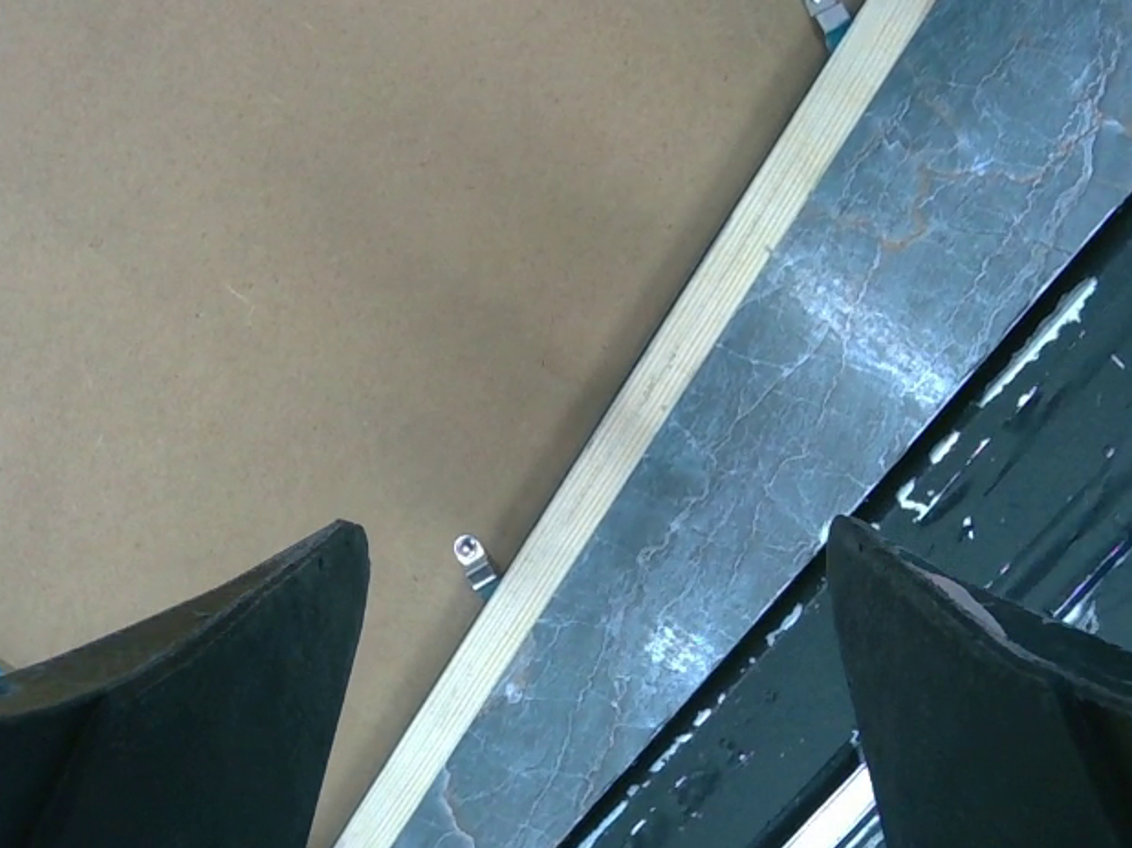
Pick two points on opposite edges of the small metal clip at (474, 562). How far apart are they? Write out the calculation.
True span ≈ 1.9 cm
Edge pixels: (461, 538), (491, 592)
Span in the image = sqrt((491 - 461)^2 + (592 - 538)^2) = 62 px
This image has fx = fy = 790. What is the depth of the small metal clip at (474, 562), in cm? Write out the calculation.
Depth = focal length * true span / span in the image = 790 * 1.9 / 62 = 24.2 cm
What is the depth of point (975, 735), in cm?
8.9
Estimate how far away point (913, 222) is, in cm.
22.2
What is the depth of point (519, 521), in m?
0.238
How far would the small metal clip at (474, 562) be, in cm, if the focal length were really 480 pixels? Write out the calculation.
Depth = focal length * true span / span in the image = 480 * 1.9 / 62 = 14.7 cm
